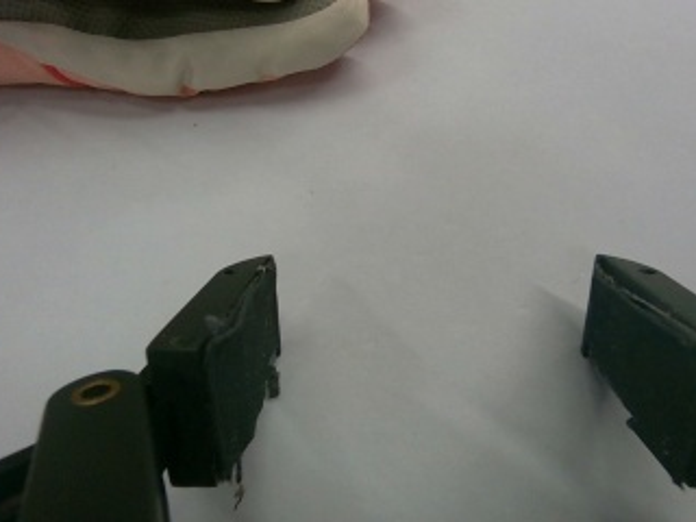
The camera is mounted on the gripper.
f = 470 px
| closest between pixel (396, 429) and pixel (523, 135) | pixel (396, 429) |
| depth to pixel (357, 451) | 10 centimetres |
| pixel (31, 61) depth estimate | 15 centimetres |
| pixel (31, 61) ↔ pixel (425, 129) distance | 12 centimetres |
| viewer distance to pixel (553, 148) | 14 centimetres |
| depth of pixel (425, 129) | 14 centimetres |
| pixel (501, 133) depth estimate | 14 centimetres |
